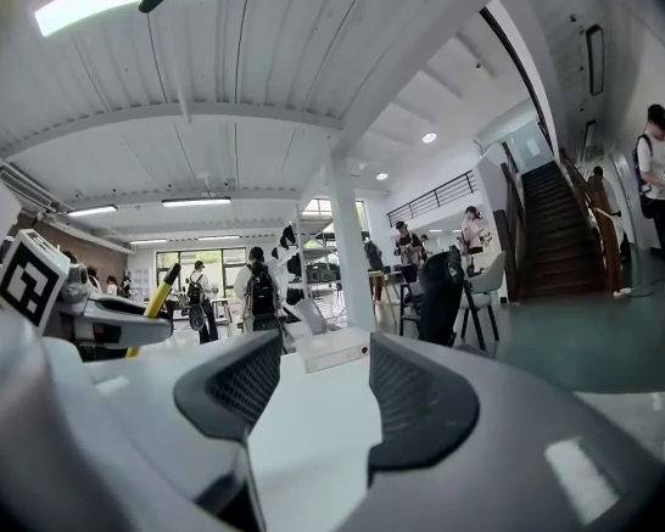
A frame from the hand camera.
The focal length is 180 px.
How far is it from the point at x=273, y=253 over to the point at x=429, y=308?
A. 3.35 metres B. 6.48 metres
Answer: A.
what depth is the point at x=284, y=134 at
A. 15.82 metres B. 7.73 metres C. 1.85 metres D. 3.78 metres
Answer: C.
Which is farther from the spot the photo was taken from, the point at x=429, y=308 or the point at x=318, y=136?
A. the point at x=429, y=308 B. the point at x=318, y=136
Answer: B.
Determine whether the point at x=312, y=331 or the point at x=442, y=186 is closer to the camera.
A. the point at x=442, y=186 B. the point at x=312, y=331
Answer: B.
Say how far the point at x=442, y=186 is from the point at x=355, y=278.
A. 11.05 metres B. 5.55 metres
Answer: B.
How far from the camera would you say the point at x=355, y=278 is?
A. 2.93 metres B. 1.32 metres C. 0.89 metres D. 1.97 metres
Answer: D.
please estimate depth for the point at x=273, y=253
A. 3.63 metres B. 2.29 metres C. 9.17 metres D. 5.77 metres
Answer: A.
